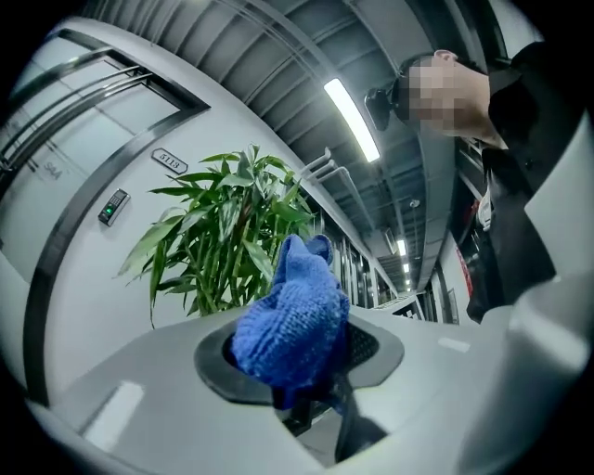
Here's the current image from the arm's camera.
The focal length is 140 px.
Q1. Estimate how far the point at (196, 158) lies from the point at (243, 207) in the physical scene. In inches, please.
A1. I'd say 33.6 in.

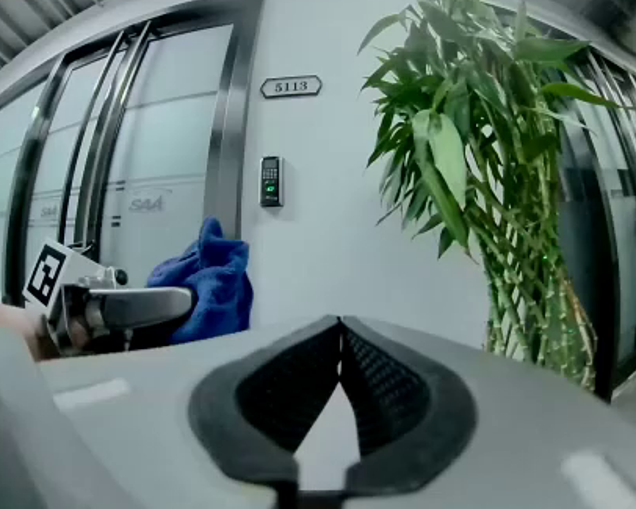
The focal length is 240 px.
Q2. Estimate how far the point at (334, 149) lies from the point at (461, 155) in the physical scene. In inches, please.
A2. I'd say 25.1 in.

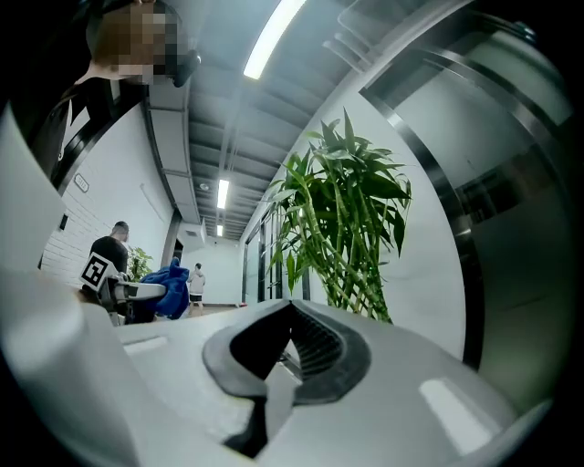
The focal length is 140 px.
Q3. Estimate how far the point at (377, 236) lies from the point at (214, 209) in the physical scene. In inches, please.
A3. I'd say 185.0 in.

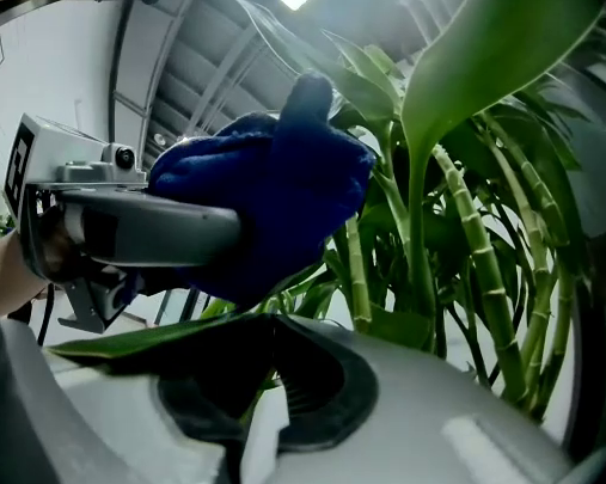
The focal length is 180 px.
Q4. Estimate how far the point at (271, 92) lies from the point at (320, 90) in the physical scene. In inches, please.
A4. I'd say 88.3 in.

